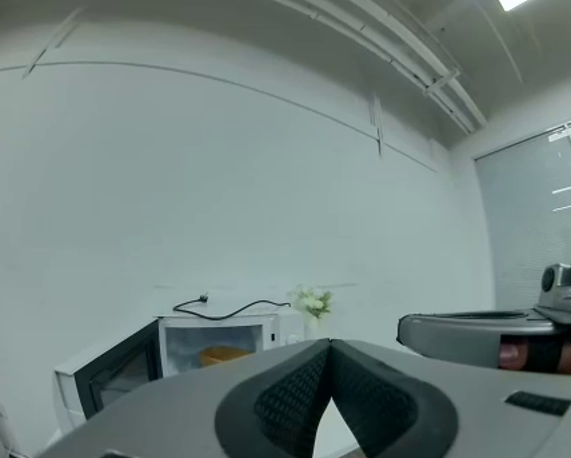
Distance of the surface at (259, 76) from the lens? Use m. 1.26 m.
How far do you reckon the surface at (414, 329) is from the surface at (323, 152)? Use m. 1.33 m.
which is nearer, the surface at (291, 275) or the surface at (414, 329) The surface at (414, 329).
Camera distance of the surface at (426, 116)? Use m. 2.09 m.
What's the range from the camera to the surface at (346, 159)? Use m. 1.35 m.
